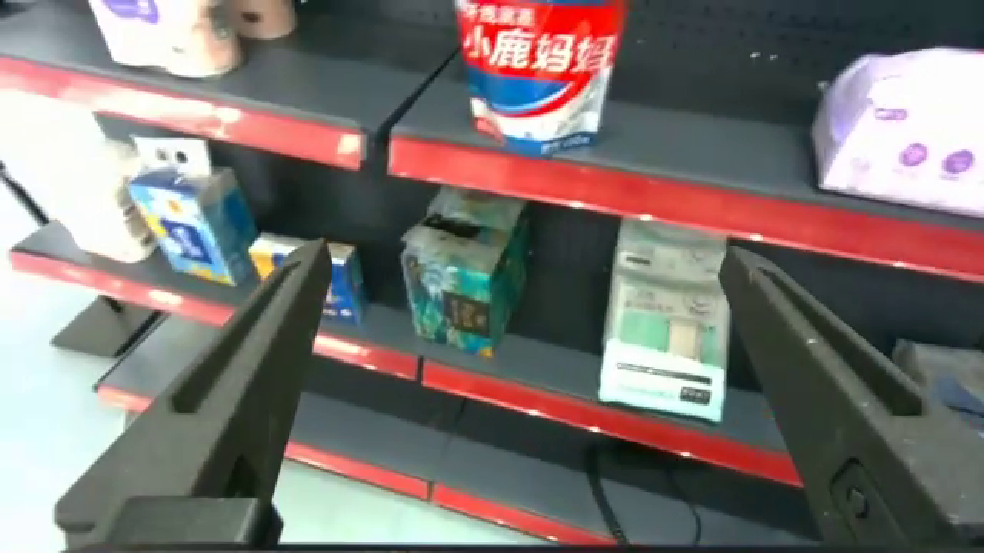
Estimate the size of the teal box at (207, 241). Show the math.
True size ≈ 18.8 cm
Endpoints: (176, 171), (226, 283)
Size in the image = sqrt((226 - 176)^2 + (283 - 171)^2) = 123 px
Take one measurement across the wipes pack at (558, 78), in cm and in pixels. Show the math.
True size ≈ 12.8 cm
Endpoints: (469, 78), (609, 78)
Size in the image = 609 - 469 = 140 px
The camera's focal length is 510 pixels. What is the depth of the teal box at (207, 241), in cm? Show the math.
Distance = focal length * true size / size in the image = 510 * 18.8 / 123 = 78.0 cm
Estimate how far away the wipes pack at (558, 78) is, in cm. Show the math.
Distance = focal length * true size / size in the image = 510 * 12.8 / 140 = 46.6 cm
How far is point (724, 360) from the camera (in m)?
0.718
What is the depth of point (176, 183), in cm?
74.4
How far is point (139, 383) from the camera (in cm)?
106.0
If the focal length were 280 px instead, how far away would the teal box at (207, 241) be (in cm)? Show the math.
Distance = focal length * true size / size in the image = 280 * 18.8 / 123 = 42.8 cm
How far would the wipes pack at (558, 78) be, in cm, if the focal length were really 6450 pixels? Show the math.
Distance = focal length * true size / size in the image = 6450 * 12.8 / 140 = 589.7 cm
